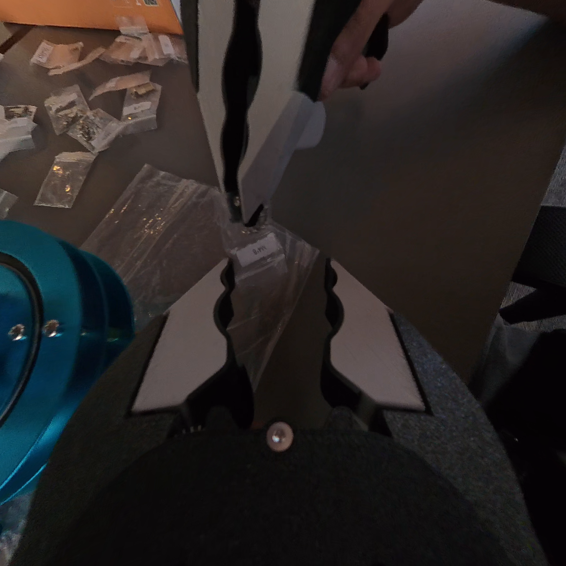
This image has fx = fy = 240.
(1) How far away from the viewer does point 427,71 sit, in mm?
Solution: It's 203 millimeters away.
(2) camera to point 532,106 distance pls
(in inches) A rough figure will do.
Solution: 7 inches or so.
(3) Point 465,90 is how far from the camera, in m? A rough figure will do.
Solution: It's roughly 0.19 meters from the lens.
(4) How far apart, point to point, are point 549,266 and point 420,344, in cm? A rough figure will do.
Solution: About 25 centimeters, straight-line.
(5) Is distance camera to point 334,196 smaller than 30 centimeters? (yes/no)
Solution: yes
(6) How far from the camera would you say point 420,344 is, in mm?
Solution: Its depth is about 79 millimeters.
